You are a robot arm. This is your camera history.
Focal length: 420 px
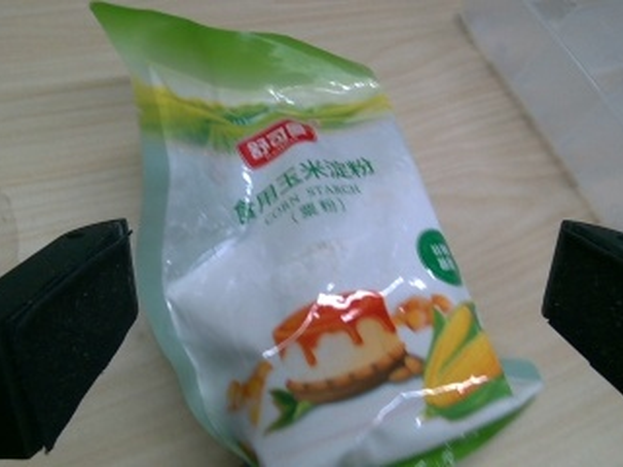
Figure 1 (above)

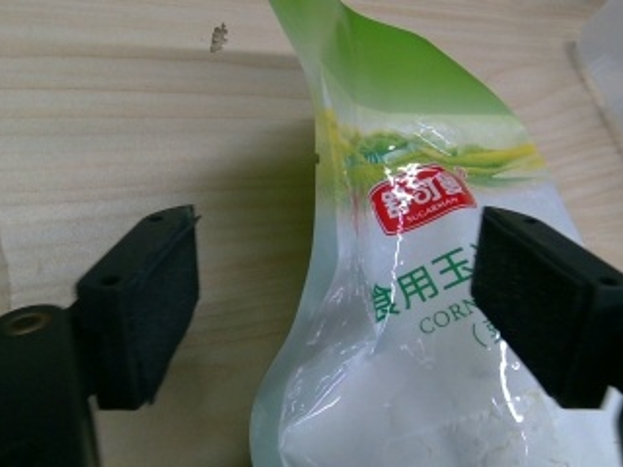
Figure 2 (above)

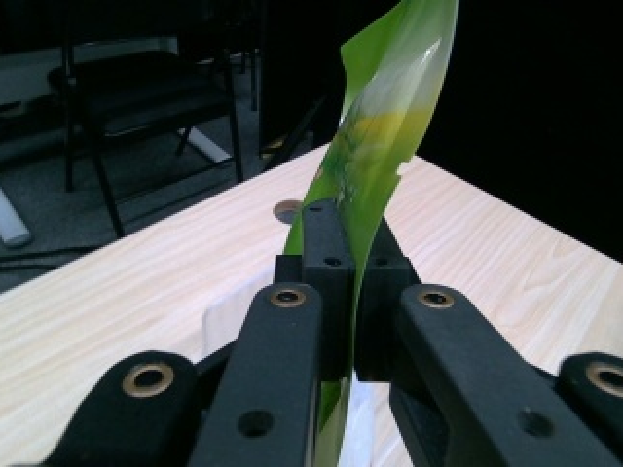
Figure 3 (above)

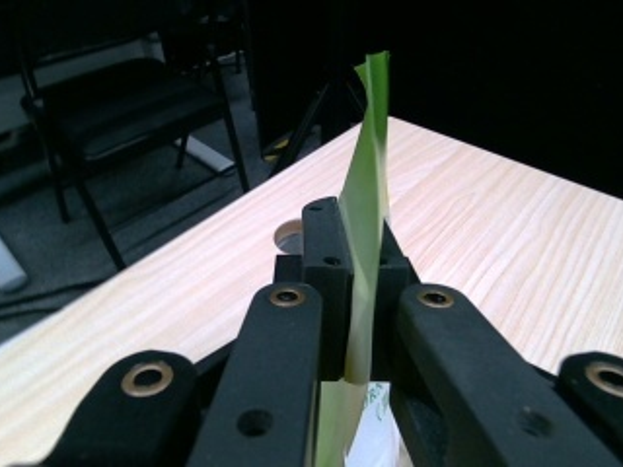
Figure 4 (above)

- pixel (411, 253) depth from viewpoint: 37 cm
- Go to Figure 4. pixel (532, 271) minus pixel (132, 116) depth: -64 cm
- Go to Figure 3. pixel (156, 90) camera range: 116 cm
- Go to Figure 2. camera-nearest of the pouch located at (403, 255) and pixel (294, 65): The pouch located at (403, 255)
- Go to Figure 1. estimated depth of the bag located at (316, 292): 15 cm
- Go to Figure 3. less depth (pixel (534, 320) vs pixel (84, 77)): Pixel (534, 320)
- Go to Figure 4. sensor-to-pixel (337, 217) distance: 11 cm
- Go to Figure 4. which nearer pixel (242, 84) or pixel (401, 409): Pixel (401, 409)
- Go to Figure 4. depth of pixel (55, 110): 100 cm
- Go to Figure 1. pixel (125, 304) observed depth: 9 cm
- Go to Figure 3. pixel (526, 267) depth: 50 cm
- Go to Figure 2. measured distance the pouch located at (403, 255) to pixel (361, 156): 3 cm
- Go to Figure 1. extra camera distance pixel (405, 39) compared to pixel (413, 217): 11 cm
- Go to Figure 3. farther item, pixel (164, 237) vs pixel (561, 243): Pixel (561, 243)
